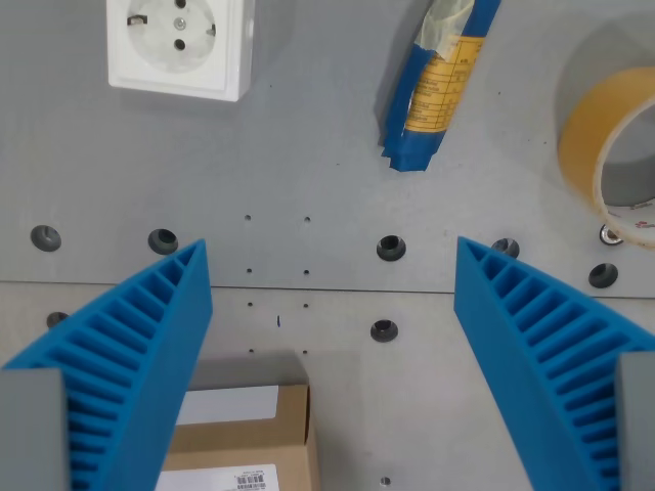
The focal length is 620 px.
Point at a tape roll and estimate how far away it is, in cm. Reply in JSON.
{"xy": [604, 153], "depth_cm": 30.5}
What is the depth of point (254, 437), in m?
0.374
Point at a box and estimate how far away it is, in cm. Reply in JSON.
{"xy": [246, 445], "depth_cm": 36.8}
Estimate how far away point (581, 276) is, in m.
0.393
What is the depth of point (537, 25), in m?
0.326
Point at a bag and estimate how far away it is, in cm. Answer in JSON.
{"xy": [435, 87], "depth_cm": 30.6}
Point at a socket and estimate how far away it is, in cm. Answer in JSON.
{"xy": [181, 46], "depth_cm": 29.9}
